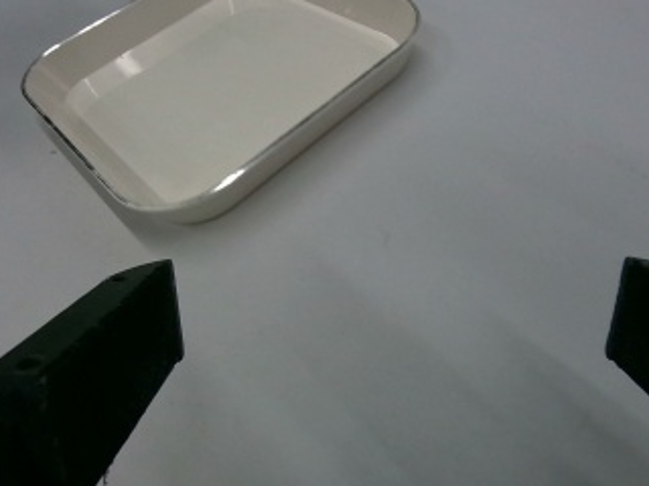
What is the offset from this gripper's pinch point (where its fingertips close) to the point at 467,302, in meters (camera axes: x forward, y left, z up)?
(0.019, -0.027, -0.010)

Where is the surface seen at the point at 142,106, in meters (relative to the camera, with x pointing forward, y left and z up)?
(0.213, 0.085, 0.065)

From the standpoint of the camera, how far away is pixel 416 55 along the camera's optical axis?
7.87 inches

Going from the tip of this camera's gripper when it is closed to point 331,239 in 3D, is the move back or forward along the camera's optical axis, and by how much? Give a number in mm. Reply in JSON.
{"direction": "forward", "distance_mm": 41}

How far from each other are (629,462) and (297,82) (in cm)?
18.2

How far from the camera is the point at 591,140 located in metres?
0.15

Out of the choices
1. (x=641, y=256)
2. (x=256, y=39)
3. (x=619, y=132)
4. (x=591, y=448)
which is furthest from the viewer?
(x=256, y=39)

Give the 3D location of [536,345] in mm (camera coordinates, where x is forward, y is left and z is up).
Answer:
(120, -60, -29)

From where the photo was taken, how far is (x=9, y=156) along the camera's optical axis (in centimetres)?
21.3

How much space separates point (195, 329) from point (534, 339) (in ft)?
0.34

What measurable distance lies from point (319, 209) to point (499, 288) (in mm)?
68

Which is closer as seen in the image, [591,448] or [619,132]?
[591,448]

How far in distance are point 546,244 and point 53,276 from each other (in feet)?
0.57

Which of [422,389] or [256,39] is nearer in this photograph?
[422,389]

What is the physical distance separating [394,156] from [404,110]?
27 millimetres

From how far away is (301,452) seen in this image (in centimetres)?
11.7

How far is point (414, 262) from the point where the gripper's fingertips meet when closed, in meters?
0.03

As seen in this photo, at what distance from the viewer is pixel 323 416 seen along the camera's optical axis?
0.12 m

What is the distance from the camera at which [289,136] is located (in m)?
0.16

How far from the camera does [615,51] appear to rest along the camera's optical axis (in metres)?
0.18

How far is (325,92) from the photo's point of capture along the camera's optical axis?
0.19 meters

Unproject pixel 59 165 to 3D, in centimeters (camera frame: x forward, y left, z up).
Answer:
(20.3, 11.8, 3.5)

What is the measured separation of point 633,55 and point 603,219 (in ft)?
0.29

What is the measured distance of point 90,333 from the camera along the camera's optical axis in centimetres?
6.6

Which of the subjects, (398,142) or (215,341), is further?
(398,142)

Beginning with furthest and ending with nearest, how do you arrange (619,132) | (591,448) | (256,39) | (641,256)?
1. (256,39)
2. (619,132)
3. (641,256)
4. (591,448)

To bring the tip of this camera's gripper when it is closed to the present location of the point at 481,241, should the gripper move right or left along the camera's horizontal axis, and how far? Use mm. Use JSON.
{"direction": "right", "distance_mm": 36}
